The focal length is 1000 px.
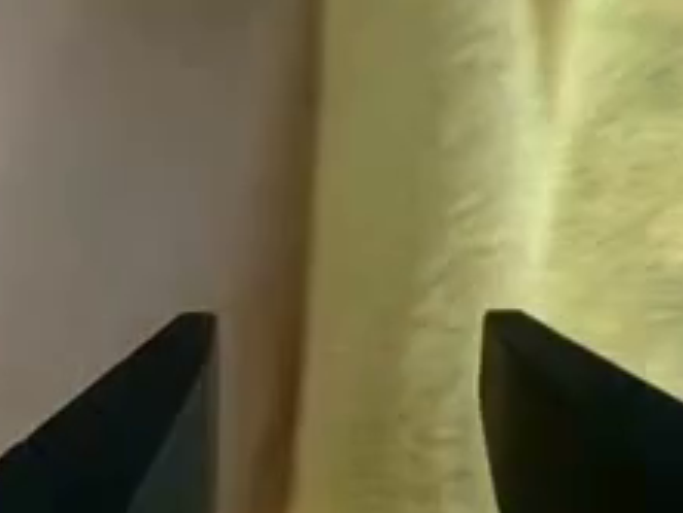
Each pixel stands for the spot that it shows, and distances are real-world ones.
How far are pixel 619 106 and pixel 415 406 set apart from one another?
0.09 meters

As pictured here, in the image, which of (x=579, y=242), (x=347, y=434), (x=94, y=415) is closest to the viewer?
(x=94, y=415)

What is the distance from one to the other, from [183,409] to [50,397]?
0.214 ft

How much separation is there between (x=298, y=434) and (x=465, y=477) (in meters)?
0.03

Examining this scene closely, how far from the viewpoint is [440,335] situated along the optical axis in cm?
14.2

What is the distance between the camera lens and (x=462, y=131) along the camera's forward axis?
0.15 m

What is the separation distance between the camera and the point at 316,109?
0.17m

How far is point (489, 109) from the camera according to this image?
0.486 feet

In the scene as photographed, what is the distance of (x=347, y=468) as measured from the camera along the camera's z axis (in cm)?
14.1

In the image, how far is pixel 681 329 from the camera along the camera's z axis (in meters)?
0.20

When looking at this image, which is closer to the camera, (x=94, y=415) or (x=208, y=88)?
(x=94, y=415)

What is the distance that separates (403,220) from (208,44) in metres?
0.04

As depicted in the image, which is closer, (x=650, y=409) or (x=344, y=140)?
(x=650, y=409)

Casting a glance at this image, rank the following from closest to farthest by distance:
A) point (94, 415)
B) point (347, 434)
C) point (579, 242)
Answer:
point (94, 415), point (347, 434), point (579, 242)

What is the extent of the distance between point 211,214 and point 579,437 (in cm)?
8.7

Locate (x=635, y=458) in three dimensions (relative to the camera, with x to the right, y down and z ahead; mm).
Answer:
(21, 14, 74)

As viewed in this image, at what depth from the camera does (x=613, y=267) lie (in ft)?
0.64

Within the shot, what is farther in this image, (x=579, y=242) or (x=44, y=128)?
(x=579, y=242)

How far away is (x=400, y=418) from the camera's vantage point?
0.14 meters

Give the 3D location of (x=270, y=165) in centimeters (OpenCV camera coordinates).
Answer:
(-1.2, -1.5, 16.4)

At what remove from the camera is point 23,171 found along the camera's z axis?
0.460 ft

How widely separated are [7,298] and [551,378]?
0.265 feet

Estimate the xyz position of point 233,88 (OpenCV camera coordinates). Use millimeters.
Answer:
(-18, -28, 162)
